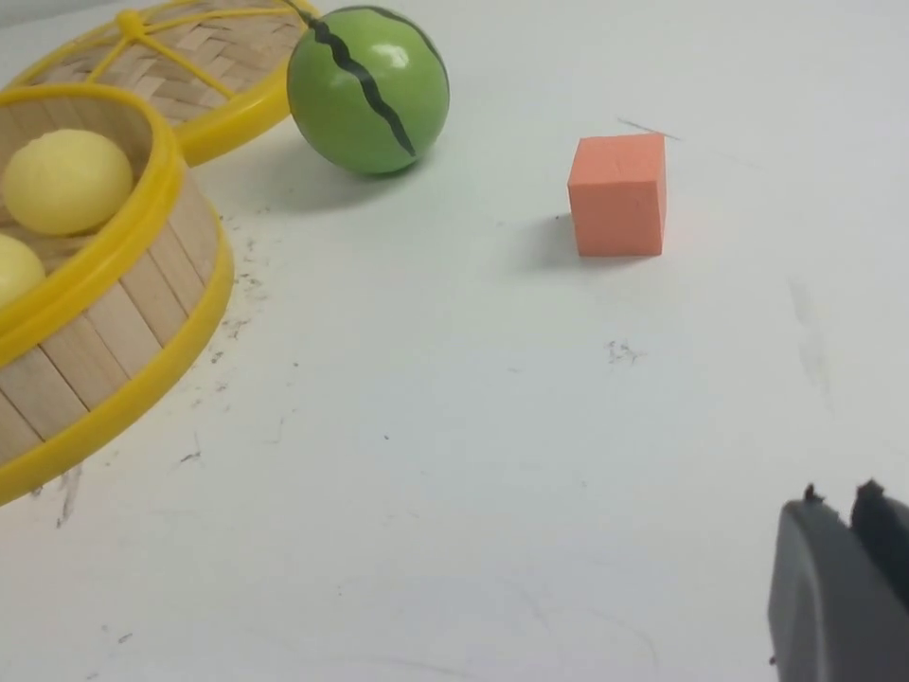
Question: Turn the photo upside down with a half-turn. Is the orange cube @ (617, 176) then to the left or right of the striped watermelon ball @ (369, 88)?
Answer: left

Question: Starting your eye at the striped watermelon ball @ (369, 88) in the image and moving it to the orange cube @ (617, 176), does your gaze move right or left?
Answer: right

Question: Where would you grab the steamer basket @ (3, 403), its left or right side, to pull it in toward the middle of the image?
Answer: right

